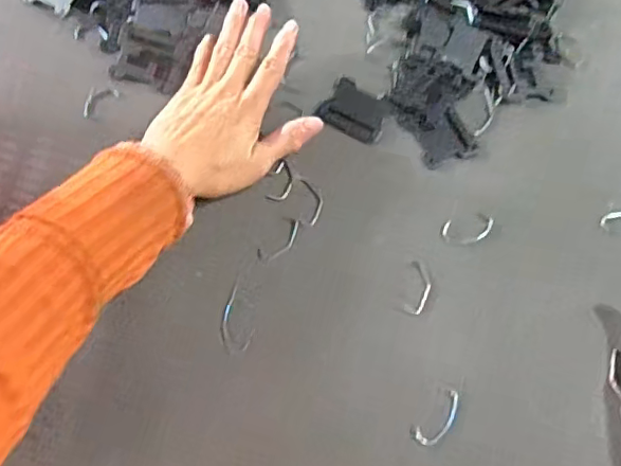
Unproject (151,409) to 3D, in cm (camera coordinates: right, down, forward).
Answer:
(-9.1, 10.1, 33.5)

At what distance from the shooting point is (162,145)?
14.47 inches

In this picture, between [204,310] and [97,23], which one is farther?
[97,23]

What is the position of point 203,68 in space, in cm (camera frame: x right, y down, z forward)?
(-7.9, -12.1, 42.9)

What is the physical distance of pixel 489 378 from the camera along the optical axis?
372mm

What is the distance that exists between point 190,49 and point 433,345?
28.0 centimetres

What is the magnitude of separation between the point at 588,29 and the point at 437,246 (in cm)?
26.8

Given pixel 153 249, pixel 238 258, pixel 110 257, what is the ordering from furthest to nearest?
pixel 238 258, pixel 153 249, pixel 110 257

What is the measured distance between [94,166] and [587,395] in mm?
327

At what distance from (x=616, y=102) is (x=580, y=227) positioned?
12.7 centimetres

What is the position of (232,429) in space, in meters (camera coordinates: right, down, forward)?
(-0.045, 0.113, 0.338)

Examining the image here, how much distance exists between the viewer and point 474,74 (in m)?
0.476

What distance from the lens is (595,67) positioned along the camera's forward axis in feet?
1.660

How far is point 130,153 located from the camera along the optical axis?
35.0 centimetres

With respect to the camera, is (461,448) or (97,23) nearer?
(461,448)

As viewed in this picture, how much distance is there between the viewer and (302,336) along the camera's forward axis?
365mm

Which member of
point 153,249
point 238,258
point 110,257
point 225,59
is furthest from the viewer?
point 225,59

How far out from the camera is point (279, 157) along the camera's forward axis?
0.408 m

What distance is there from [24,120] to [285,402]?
26.8 cm

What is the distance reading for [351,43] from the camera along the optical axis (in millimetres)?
484

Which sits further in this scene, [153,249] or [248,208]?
[248,208]

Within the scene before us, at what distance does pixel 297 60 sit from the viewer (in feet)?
1.546

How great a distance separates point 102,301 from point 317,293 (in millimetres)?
135
